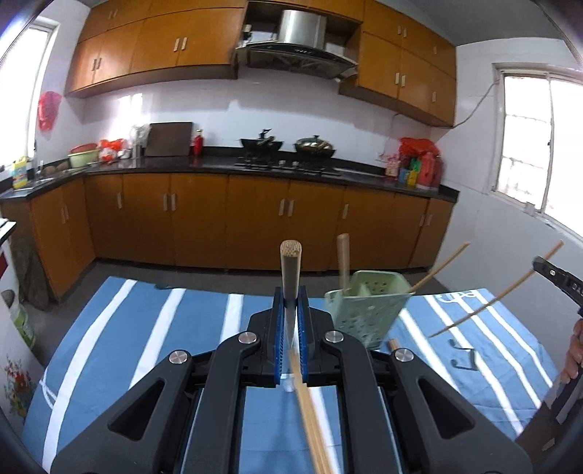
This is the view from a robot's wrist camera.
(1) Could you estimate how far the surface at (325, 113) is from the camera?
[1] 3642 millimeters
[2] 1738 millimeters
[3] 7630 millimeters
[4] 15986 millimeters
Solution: [2]
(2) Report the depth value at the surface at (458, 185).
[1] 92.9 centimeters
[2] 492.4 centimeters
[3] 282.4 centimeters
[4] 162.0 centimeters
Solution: [4]
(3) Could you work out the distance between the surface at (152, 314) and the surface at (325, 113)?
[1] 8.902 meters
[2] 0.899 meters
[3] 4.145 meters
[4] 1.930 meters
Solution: [4]
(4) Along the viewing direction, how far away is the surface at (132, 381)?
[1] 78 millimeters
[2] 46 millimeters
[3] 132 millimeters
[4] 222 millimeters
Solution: [4]
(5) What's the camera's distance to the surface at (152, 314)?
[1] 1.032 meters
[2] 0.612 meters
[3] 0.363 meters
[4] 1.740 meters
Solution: [3]
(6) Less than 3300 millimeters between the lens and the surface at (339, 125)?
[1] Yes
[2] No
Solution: [1]
